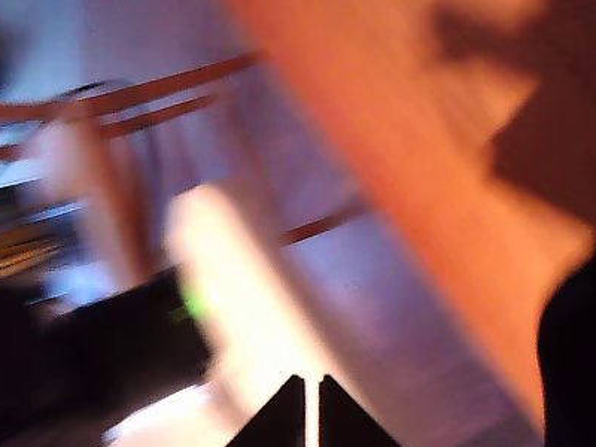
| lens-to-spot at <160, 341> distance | 34.5 centimeters. |
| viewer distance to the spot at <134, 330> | 34.1 centimeters. |
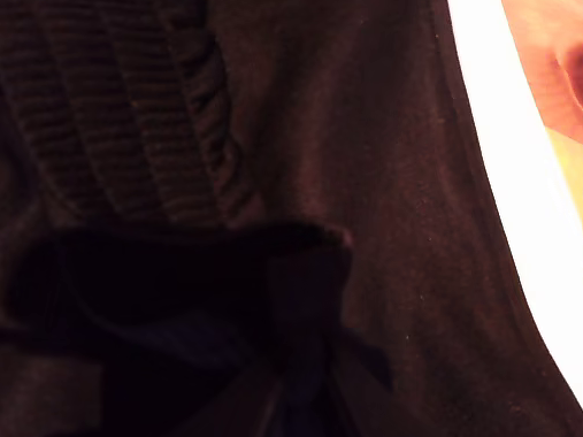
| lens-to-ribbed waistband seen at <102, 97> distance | 17.3 centimeters. |
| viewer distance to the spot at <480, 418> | 17.1 centimeters. |
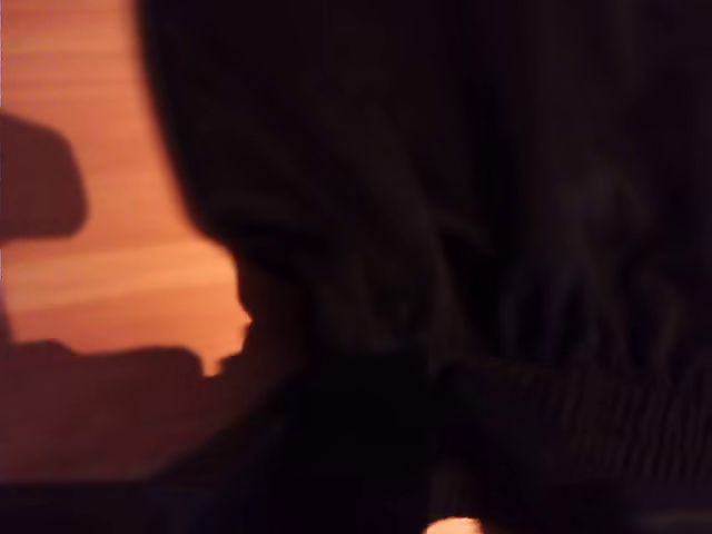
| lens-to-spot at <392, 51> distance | 11.9 centimeters. |
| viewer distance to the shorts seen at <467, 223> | 13.4 centimeters. |
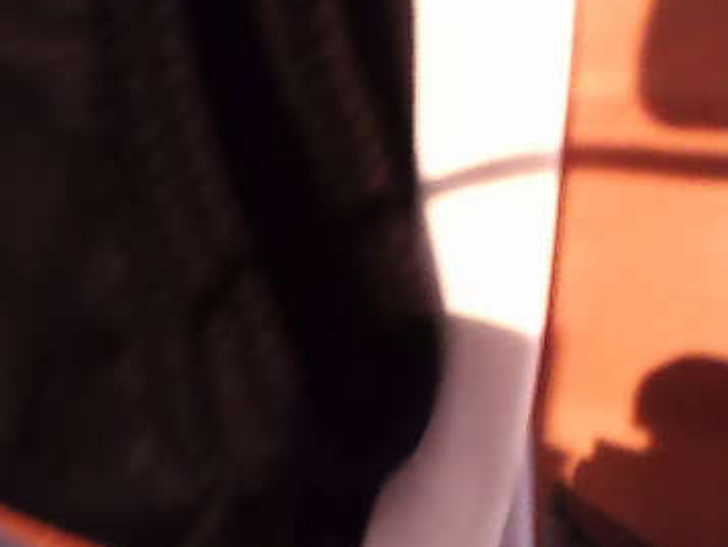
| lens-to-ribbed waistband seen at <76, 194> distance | 21.9 centimeters. |
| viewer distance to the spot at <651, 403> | 13.4 centimeters. |
